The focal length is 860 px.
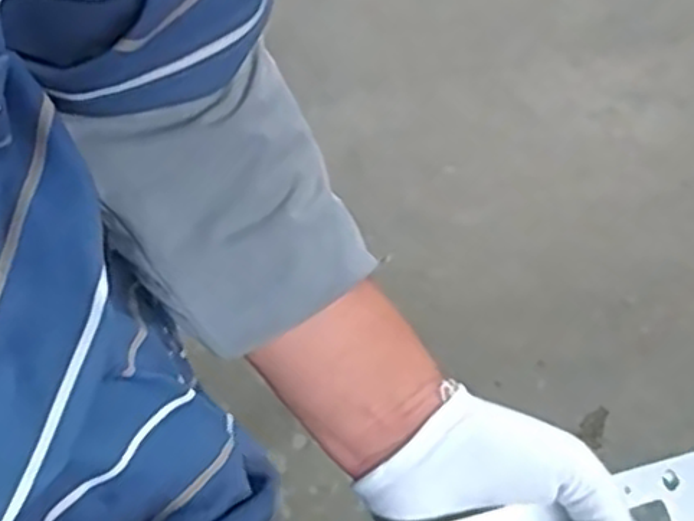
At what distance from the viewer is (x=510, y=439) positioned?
0.38m

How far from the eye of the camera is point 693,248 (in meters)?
1.19

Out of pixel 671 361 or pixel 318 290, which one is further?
pixel 671 361

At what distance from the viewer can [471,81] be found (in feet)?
4.39

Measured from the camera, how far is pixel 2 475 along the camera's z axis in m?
0.29

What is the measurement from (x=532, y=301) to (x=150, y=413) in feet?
2.76

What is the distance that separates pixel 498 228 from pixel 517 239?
0.03m

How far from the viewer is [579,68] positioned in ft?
4.42

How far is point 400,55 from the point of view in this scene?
53.00 inches

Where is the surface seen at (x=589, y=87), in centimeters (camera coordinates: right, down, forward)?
(35.3, -24.9, 132.6)

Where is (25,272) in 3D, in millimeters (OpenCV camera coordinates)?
(-115, 5, 303)

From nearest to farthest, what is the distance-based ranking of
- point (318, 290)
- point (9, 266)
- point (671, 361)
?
point (9, 266) → point (318, 290) → point (671, 361)

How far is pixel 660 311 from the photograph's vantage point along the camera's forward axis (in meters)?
1.14

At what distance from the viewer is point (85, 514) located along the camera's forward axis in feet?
1.12

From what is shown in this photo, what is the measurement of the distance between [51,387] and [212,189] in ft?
0.33

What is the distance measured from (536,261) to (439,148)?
0.729 feet

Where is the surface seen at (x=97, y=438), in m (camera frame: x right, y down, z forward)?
(-0.103, 0.073, 0.343)

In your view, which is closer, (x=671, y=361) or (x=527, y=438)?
(x=527, y=438)

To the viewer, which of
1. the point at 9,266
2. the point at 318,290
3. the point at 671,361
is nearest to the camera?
the point at 9,266

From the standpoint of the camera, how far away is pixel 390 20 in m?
1.38

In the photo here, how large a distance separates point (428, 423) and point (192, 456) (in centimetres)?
10.7

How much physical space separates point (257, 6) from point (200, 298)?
0.12 meters

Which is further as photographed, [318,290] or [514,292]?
[514,292]
